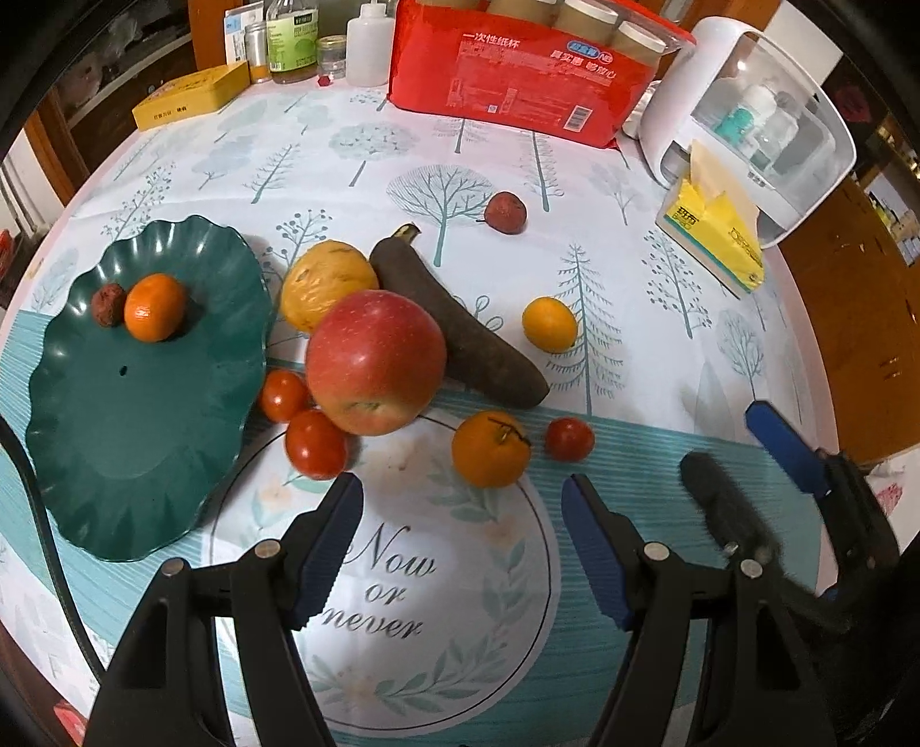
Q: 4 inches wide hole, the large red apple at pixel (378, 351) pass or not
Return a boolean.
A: True
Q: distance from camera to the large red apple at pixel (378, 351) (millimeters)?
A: 137 millimeters.
